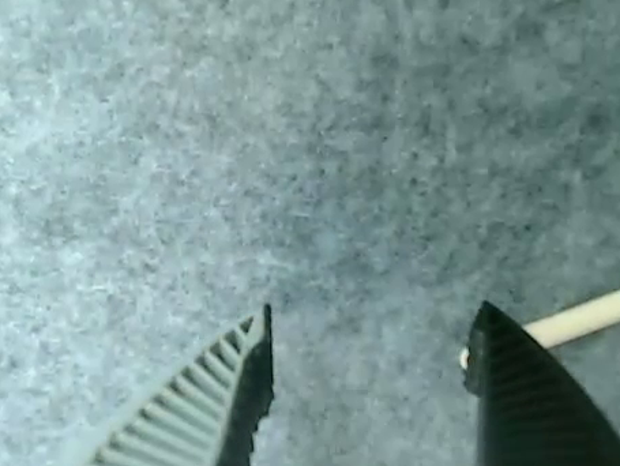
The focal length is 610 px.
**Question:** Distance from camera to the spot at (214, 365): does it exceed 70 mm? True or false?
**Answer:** true

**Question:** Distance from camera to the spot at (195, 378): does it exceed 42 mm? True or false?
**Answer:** true

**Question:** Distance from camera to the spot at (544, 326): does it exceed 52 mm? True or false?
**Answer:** true

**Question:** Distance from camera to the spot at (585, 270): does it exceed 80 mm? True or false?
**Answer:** true

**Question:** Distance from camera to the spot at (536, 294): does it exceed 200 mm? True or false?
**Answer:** false

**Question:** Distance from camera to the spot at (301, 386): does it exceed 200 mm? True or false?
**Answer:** false

